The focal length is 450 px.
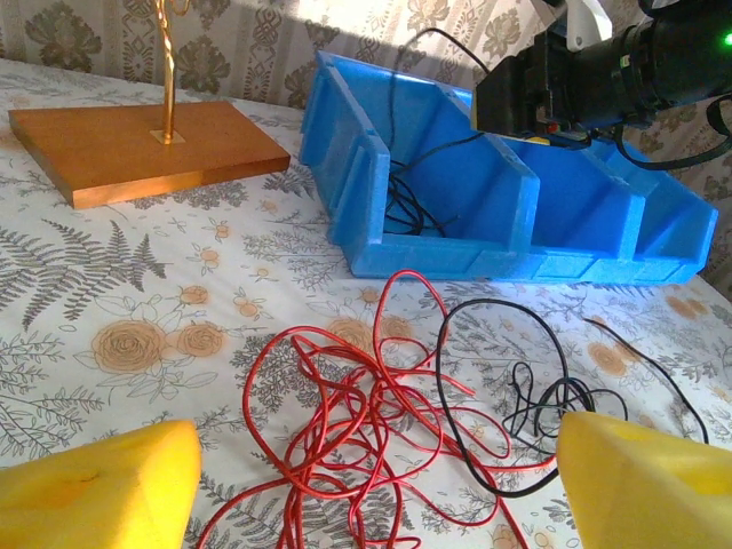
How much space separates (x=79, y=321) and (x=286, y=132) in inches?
13.81

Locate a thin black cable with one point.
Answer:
(538, 400)

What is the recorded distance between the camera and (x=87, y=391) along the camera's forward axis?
0.241 meters

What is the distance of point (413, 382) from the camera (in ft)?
1.062

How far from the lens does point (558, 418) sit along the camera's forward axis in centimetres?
34.7

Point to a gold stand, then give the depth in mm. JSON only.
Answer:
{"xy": [138, 149], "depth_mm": 388}

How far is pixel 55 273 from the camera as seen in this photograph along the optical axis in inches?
11.34

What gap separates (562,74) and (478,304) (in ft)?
0.667

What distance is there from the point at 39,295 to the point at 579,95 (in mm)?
377

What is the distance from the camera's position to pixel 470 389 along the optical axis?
33.7cm

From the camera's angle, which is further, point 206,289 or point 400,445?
point 206,289

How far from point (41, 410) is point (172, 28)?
459 millimetres

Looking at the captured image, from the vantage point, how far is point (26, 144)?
1.172ft

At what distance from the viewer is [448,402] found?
322 millimetres

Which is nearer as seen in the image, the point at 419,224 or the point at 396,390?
the point at 396,390

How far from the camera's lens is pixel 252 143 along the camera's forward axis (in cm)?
46.1

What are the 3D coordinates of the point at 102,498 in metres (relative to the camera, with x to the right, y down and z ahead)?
(-0.039, 0.032, 0.064)

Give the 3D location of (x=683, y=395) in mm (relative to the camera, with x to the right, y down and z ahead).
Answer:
(303, 116, 425)
